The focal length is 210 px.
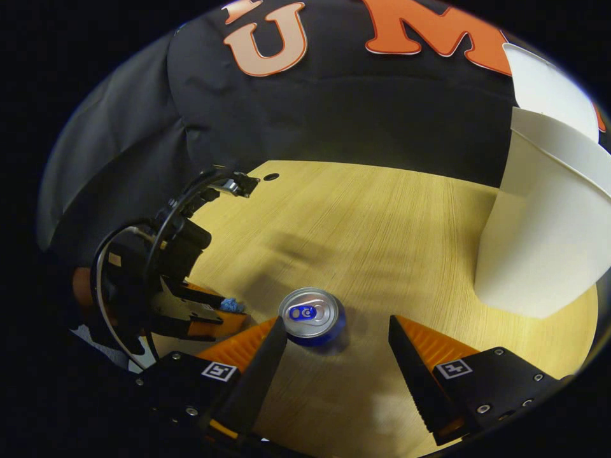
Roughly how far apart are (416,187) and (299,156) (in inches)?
16.42

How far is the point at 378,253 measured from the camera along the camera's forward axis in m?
0.34

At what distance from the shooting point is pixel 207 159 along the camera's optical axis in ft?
2.52

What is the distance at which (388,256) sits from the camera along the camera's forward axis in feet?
1.07

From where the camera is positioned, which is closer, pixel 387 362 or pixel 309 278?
pixel 387 362

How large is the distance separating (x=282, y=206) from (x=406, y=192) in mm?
315

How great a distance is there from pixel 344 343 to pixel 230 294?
22.6cm

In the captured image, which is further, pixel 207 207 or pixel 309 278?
pixel 207 207

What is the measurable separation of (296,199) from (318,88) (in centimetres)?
34.9

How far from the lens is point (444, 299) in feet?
0.77

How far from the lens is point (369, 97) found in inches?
14.41

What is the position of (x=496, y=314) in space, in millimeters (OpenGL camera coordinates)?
(286, -151, -177)

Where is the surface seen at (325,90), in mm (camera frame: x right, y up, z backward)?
(34, 403, -404)

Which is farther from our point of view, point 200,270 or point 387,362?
point 200,270

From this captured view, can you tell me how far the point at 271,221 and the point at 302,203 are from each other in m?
0.09

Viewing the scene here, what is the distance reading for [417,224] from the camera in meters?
0.37

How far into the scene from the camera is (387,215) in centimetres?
40.6

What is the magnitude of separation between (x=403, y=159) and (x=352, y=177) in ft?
0.51

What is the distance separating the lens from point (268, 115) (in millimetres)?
573

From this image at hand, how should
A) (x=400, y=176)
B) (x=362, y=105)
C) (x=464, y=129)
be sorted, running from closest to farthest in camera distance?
1. (x=464, y=129)
2. (x=362, y=105)
3. (x=400, y=176)

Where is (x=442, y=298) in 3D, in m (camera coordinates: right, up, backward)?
(0.204, -0.121, -0.239)

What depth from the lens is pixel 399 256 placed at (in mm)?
321

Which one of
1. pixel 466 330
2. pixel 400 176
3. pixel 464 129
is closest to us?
pixel 466 330
